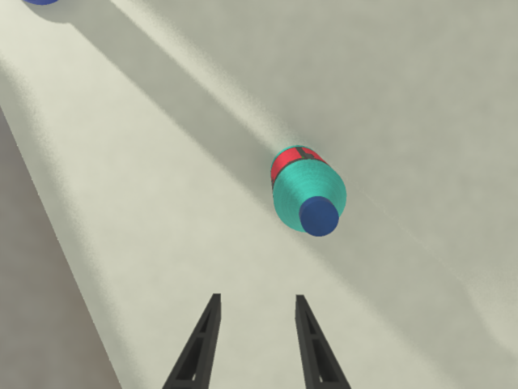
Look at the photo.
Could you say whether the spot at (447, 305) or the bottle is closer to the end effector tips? the bottle
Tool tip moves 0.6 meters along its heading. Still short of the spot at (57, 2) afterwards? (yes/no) no
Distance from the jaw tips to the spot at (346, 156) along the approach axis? approximately 0.272 meters
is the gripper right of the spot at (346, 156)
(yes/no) no
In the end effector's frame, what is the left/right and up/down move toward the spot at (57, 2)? 0.234 meters left / 0.210 meters up
